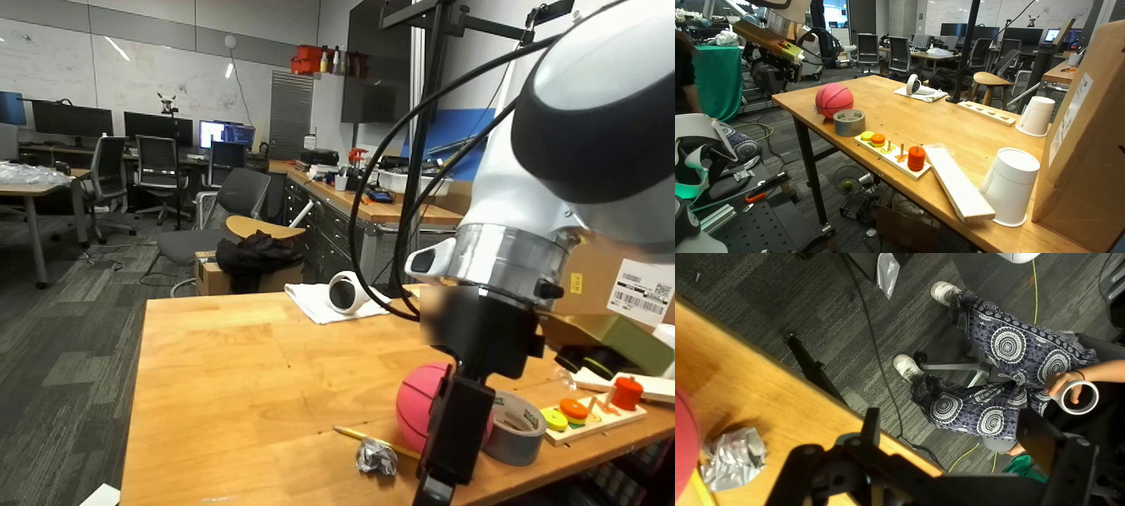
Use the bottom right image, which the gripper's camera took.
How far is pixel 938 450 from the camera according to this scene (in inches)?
68.19

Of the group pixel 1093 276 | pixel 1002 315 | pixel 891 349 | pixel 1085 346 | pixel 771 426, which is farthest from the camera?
pixel 1093 276

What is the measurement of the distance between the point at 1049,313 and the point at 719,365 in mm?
1903

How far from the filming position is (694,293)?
2.816 feet

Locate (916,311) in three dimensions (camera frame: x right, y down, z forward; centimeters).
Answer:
(7.5, -34.2, 125.8)

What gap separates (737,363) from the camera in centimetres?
19.5

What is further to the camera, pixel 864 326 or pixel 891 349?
pixel 891 349

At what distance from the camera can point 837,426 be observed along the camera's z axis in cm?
25.7

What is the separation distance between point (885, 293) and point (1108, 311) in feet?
7.489

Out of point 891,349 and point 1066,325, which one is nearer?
point 891,349

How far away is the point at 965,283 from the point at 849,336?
0.656 m

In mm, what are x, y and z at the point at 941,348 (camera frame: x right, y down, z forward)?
(213, -176, 1400)

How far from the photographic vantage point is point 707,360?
18.5 cm

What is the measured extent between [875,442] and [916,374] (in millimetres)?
1156

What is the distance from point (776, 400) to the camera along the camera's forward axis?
219 mm

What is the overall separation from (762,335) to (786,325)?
96 millimetres

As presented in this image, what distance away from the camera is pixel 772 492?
0.085 meters

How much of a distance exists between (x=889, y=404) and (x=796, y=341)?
0.599 m

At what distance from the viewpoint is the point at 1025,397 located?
914mm

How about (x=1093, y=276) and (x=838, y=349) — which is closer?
(x=838, y=349)

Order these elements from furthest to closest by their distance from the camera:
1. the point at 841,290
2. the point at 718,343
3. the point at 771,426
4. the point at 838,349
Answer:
the point at 838,349 → the point at 841,290 → the point at 771,426 → the point at 718,343

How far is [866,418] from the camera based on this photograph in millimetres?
141

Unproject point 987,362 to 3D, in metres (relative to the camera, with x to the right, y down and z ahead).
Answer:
(0.460, -0.100, 1.391)
